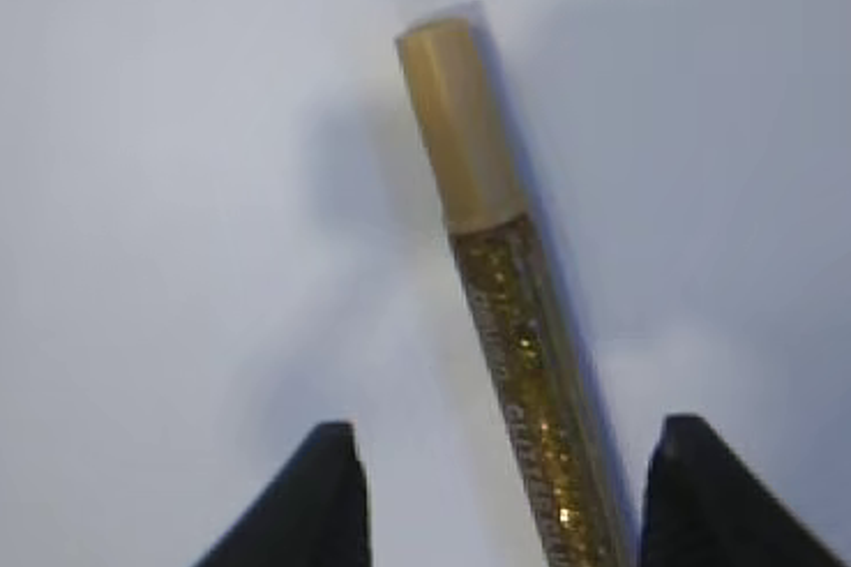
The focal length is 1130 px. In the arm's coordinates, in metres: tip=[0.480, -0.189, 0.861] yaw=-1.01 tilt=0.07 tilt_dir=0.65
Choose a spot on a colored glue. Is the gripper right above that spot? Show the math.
Colored glue: pixel (529, 374)
Spot straight below the gripper: (494, 251)
Gap right in the image ~ 0.005 m
Gap up in the image ~ -0.021 m
Image right, in the arm's axes = (cos(yaw), sin(yaw)) = (cos(-1.01), sin(-1.01)) = (0.532, -0.847)
Image up, in the arm's axes = (-sin(yaw), cos(yaw)) = (0.847, 0.532)
Move = gap right * image right + gap up * image up = 0.005 * (0.532, -0.847) + (-0.021) * (0.847, 0.532) = (-0.015, -0.015) m
New position = tip + move = (0.480, -0.189) + (-0.015, -0.015) = (0.465, -0.204) m
Length of the move = sqrt((-0.015)**2 + (-0.015)**2) = 0.021 m
Lined up (within 0.02 m)? 0.021 >= 0.02, so no
